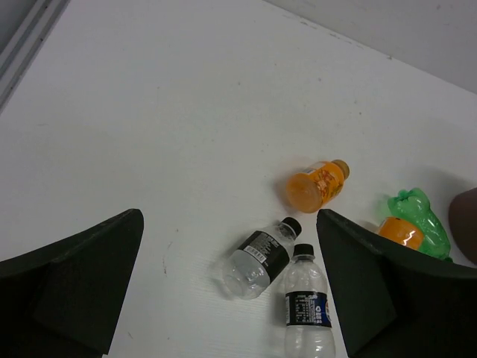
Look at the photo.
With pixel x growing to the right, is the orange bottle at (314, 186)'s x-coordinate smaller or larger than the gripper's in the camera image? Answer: larger
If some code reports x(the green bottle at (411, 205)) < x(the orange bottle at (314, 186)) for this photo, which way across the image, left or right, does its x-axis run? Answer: left
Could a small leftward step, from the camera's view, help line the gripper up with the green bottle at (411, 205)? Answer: no
